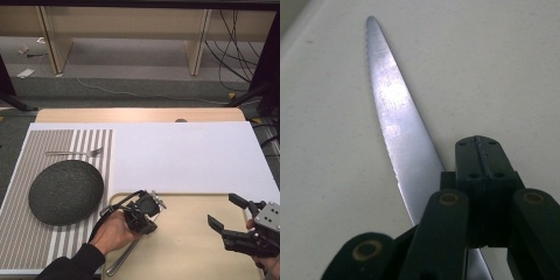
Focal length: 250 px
**How far away from the viewer does the serrated blade at (394, 122) sit (millimeters)? A rough figure will do.**
~98mm

**depth from camera for point (475, 78)
Use millimeters. A rough figure will do.**
~118mm

**Which is closer to where the photo was taken from, point (540, 75) or point (442, 174)?**
point (442, 174)

**I'd like to know the distance between the serrated blade at (394, 122) and point (442, 174). Use millimeters. A rough figure will do.**
~27mm

**How far from point (540, 75) is point (475, 78) (millimeters)? A rough figure will do.**
~33mm

**From this vantage point, how far off is point (530, 154) (millimeters)? A rough figure will do.**
~113mm

**camera to point (286, 258) distance pls
Use millimeters. A rough figure will do.**
~112mm

**Give me the direct distance from point (393, 93) to point (530, 154). Use millimeters. A rough figure will do.**
~68mm

